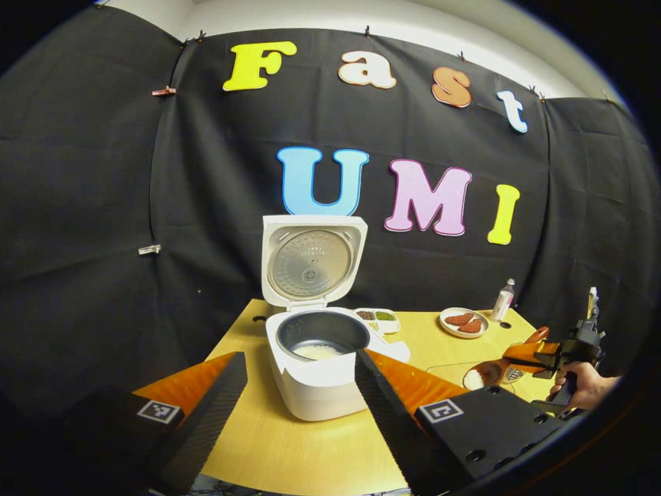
What's the range from the camera to the spot at (x=258, y=185) in metres? Digits only.
0.832
Taking the spot at (x=282, y=231) as the reference, how far behind it is the spot at (x=254, y=112) in depth in metres? Digits only.
0.255
does the camera sit more than 0.51 m from the spot at (x=186, y=319)
yes
Calculate the distance from the spot at (x=254, y=112) to the spot at (x=102, y=236). [metres] Digits only.
0.721
Which one is closer to the lens, the spot at (x=102, y=236) or the spot at (x=251, y=250), in this image?
spot at (x=102, y=236)
I'd like the distance from the camera to the spot at (x=114, y=367). [metres] Digits only.
0.506
Please determine how far apart the spot at (x=251, y=250) and the spot at (x=114, y=367) are. [metres] Digits only.
0.768
